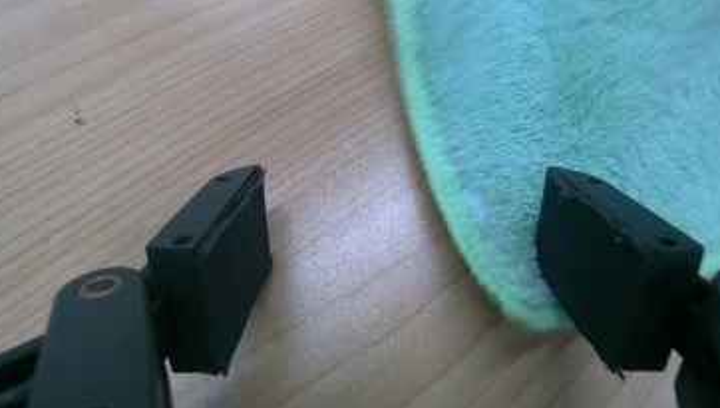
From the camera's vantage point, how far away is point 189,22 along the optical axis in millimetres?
134

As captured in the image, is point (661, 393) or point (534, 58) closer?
point (661, 393)

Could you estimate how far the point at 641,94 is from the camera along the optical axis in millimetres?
108

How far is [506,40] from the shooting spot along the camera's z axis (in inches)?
4.54

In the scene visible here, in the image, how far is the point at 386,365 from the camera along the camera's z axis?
3.80 inches

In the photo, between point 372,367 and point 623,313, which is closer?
point 623,313

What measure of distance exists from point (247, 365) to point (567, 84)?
4.11 inches

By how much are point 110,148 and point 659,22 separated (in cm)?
15.7

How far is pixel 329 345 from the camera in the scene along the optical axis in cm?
9.8

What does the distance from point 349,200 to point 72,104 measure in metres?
0.084

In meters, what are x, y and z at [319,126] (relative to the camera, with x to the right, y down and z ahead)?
(-0.011, -0.021, 0.120)

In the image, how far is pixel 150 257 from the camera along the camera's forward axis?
6.6cm

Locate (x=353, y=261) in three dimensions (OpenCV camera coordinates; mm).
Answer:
(-2, 14, 106)

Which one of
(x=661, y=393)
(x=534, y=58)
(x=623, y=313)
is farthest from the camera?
(x=534, y=58)

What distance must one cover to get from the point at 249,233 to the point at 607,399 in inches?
3.35

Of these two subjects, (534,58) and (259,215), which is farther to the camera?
(534,58)

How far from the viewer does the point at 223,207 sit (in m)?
0.076

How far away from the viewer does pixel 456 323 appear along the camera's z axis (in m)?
0.100

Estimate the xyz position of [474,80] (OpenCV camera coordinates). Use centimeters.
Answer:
(3.0, -3.2, 11.1)

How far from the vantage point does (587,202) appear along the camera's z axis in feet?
0.254

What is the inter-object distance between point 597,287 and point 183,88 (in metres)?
0.116

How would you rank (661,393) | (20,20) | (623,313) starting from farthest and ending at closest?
(20,20), (661,393), (623,313)
